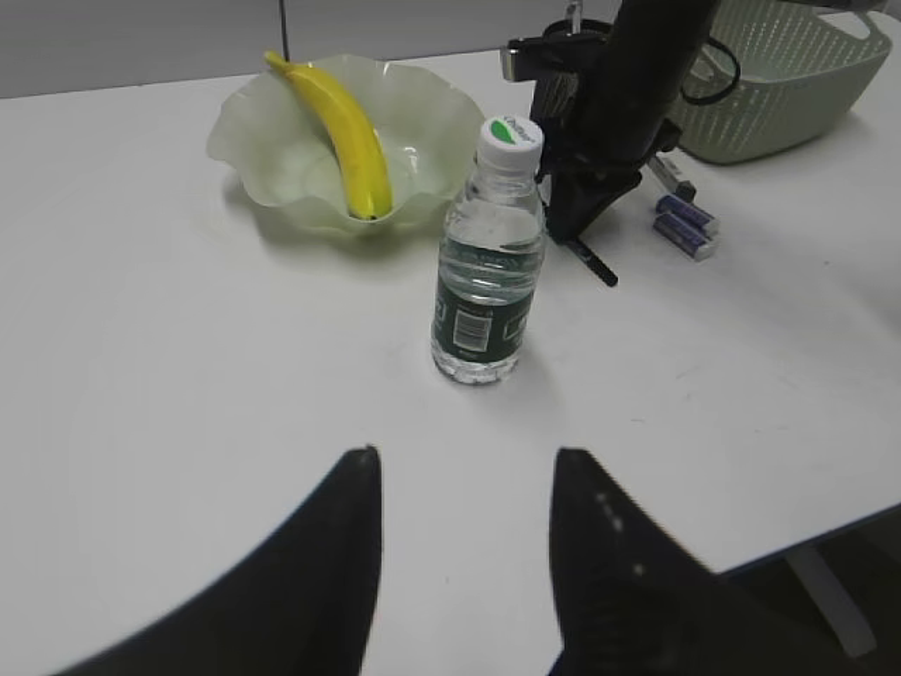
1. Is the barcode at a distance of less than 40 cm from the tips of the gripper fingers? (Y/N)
Y.
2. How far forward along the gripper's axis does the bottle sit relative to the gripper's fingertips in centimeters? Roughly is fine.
25 cm.
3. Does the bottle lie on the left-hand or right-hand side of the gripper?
Right.
